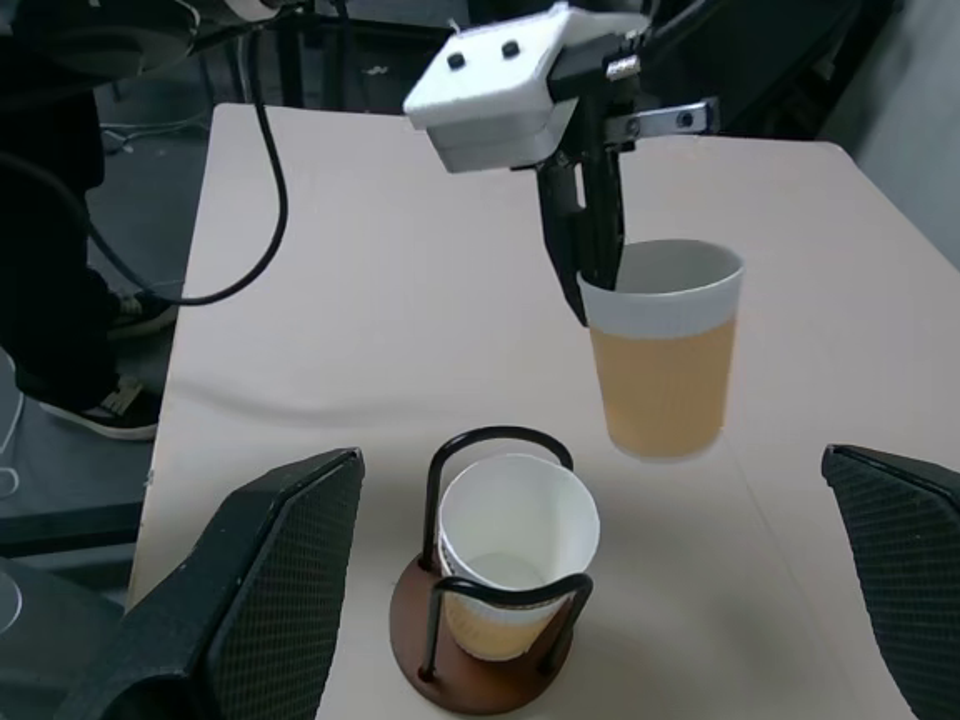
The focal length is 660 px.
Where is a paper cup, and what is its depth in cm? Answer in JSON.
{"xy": [664, 347], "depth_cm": 27.3}
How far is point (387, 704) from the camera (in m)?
0.330
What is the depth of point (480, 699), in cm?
33.5
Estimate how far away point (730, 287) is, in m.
0.264
